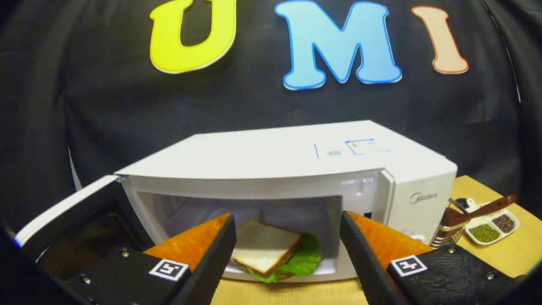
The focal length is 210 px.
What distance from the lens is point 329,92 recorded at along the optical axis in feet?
1.65

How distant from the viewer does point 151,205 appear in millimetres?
253

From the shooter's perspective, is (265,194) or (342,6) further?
(342,6)

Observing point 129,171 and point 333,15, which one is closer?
point 129,171

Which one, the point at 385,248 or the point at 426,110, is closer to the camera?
the point at 385,248

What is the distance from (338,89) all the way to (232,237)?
0.49m

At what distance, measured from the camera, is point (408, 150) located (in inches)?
8.79

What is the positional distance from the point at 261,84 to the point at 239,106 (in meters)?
0.09

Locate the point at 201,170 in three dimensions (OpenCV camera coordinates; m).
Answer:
(-0.079, 0.024, 0.225)

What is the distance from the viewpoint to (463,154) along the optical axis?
1.587ft

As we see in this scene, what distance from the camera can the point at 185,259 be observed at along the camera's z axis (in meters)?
0.09

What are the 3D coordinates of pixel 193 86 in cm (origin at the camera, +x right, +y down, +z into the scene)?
(-21.7, -19.8, 51.7)

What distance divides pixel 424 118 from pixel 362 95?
0.22 m

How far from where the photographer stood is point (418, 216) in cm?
16.7

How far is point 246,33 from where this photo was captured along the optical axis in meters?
0.48

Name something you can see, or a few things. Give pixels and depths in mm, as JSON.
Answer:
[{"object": "sandwich", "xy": [269, 255], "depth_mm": 276}]

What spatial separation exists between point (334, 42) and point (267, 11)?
21.7cm

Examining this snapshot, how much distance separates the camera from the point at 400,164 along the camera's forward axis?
0.19m
